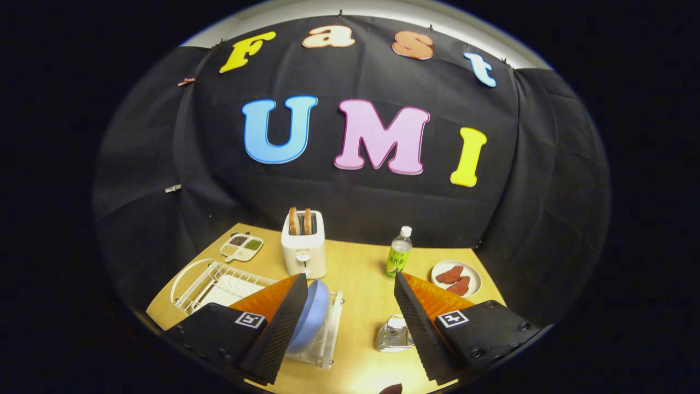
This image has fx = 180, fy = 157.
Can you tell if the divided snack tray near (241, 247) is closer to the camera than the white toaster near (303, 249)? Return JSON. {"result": false}
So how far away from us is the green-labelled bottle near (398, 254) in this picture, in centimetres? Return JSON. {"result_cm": 46.1}
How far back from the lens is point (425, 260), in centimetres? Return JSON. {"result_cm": 60.2}
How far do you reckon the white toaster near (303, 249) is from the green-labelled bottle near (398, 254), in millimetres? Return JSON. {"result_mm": 252}
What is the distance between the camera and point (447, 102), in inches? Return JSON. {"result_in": 21.3}
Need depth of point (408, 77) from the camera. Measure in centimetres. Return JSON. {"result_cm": 50.0}
